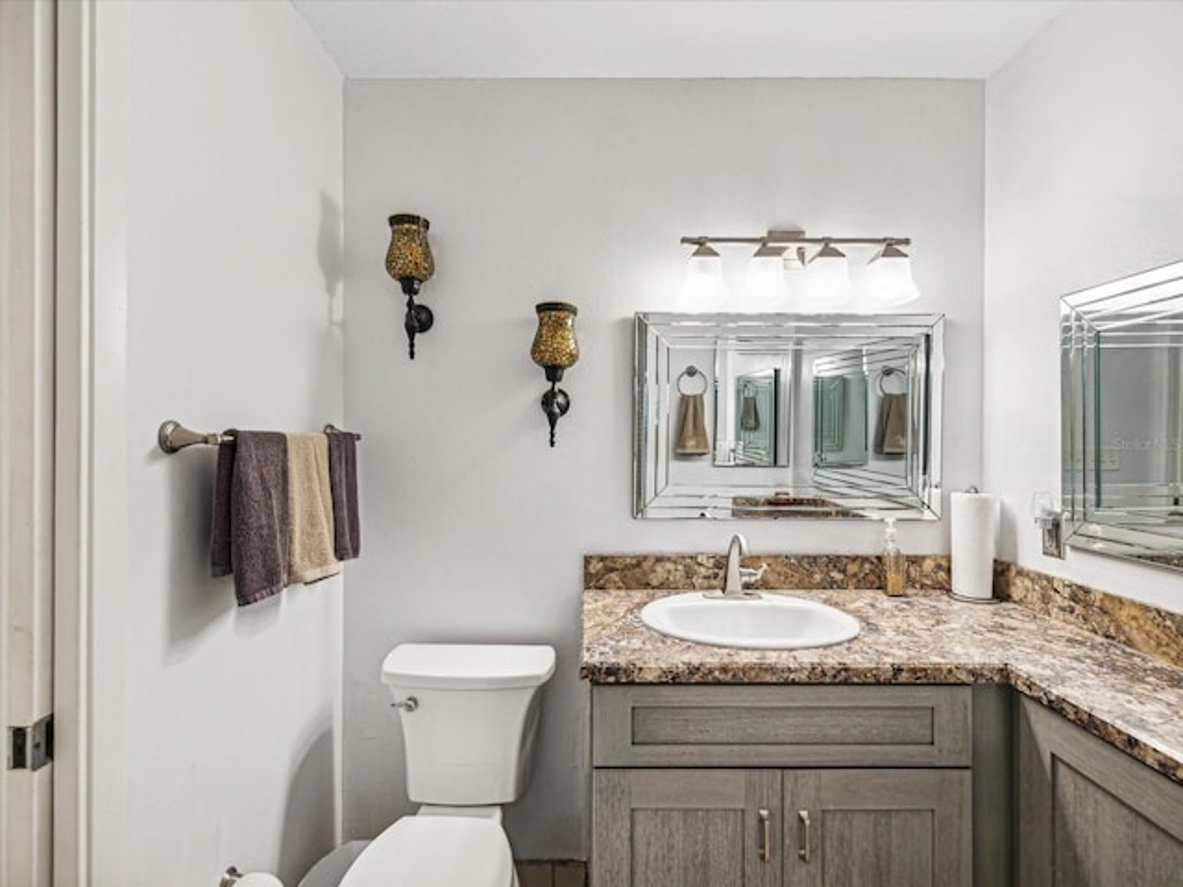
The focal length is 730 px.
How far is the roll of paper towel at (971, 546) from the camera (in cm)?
199.8
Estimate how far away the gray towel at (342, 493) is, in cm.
185.6
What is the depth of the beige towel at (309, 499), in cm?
165.0
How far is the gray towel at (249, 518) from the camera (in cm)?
139.3
